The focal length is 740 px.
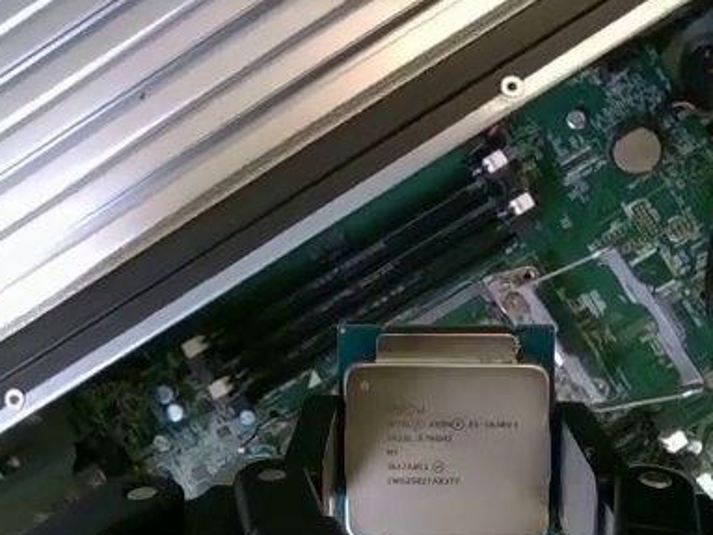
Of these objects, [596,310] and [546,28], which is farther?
[596,310]

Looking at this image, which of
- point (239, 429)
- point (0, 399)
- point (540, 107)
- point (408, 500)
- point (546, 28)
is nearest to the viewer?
point (408, 500)

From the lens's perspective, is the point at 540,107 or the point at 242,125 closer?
the point at 540,107

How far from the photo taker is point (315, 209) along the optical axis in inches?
6.65

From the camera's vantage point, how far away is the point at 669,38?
1.024 feet

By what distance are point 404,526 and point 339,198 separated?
0.234ft

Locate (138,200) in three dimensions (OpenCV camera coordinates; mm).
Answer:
(-105, -33, 358)

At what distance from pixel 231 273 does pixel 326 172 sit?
0.032 metres

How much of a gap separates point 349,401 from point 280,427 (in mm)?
199

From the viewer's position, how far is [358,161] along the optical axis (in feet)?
0.547

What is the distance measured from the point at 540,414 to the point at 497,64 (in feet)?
0.252

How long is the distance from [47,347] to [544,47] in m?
0.136

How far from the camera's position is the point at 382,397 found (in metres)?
0.139

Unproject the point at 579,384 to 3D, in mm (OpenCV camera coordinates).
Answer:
(94, 49, 308)

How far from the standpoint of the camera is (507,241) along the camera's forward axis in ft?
1.021

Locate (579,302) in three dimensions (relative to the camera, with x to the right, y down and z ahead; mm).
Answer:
(96, 15, 313)

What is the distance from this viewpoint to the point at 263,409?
332 millimetres

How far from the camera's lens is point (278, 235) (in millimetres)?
171

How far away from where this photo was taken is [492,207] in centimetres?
31.1

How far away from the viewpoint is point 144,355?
338 mm

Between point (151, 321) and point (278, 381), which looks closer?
point (151, 321)

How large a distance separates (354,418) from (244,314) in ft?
0.639

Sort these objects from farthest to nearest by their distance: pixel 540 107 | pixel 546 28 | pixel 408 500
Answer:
pixel 540 107
pixel 546 28
pixel 408 500
